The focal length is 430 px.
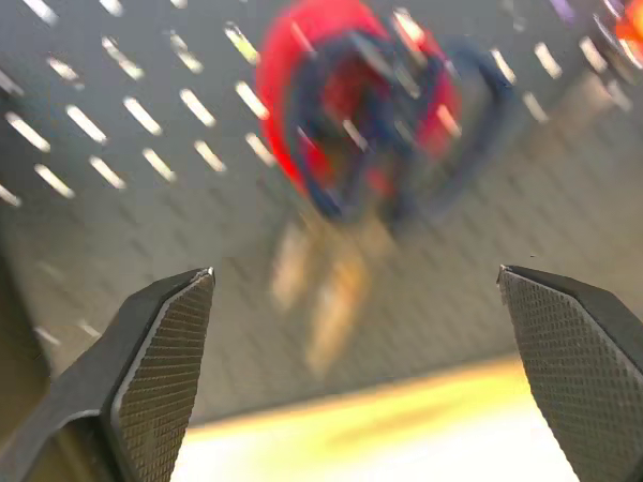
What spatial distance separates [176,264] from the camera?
215mm

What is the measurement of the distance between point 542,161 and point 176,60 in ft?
0.588

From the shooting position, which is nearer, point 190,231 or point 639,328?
point 639,328

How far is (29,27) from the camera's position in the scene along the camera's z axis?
15.1 cm

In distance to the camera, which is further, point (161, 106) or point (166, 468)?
point (161, 106)

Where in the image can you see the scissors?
(358,113)

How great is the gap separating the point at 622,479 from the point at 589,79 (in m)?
0.184

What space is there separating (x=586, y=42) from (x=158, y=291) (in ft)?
0.657

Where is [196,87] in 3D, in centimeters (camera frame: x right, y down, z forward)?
(-5.0, -6.2, 16.9)

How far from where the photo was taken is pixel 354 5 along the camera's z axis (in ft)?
0.529

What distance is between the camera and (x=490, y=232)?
238 millimetres

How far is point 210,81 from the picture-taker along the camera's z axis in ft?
0.552

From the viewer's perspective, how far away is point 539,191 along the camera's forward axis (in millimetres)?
225

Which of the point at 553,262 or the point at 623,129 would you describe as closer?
the point at 623,129

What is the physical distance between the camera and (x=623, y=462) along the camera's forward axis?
6.5cm

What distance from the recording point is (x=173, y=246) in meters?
0.208

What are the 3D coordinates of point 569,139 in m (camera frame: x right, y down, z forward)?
(0.124, -0.051, 0.208)

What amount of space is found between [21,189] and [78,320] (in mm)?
81
